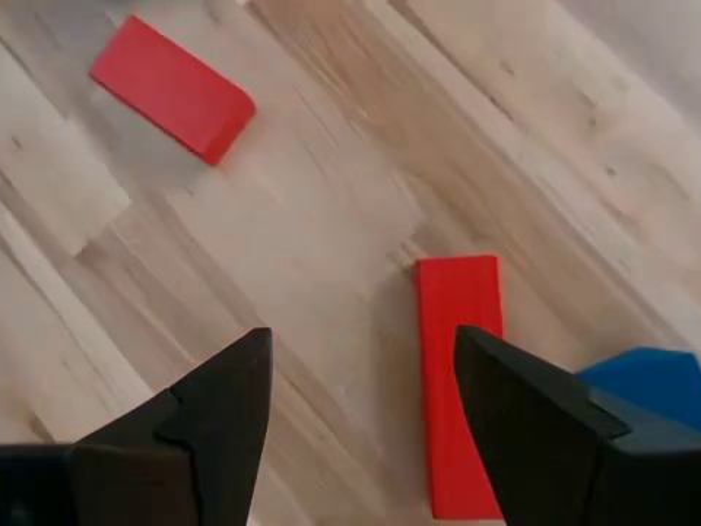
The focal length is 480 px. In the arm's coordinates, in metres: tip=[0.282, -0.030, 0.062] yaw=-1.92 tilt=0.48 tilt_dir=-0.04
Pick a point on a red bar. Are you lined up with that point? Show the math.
Red bar: at (440, 377)
Where the gripper would land: (382, 331)
Error right in the image ≈ 0.020 m
Error up in the image ≈ -0.014 m
Image right, in the arm's axes = (cos(yaw), sin(yaw)) = (cos(-1.92), sin(-1.92)) = (-0.342, -0.940)
Image up, in the arm's axes = (-sin(yaw), cos(yaw)) = (0.940, -0.342)
Move = error right * image right + error up * image up = 0.020 * (-0.342, -0.940) + (-0.014) * (0.940, -0.342) = (-0.020, -0.014) m
Target = tip + move = (0.282, -0.030) + (-0.020, -0.014) = (0.262, -0.044) m
Length of the move = sqrt((-0.020)^2 + (-0.014)^2) = 0.024 m
Lined up (within 0.02 m)? 0.024 >= 0.02, so no
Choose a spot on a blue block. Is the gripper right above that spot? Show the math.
Blue block: at (659, 389)
Where the gripper would land: (382, 331)
Error right in the image ≈ 0.089 m
Error up in the image ≈ -0.017 m
Image right, in the arm's axes = (cos(yaw), sin(yaw)) = (cos(-1.92), sin(-1.92)) = (-0.342, -0.940)
Image up, in the arm's axes = (-sin(yaw), cos(yaw)) = (0.940, -0.342)
Move = error right * image right + error up * image up = 0.089 * (-0.342, -0.940) + (-0.017) * (0.940, -0.342) = (-0.046, -0.078) m
Target = tip + move = (0.282, -0.030) + (-0.046, -0.078) = (0.236, -0.108) m
Length of the move = sqrt((-0.046)^2 + (-0.078)^2) = 0.091 m
Lined up (within 0.02 m)? 0.091 >= 0.02, so no
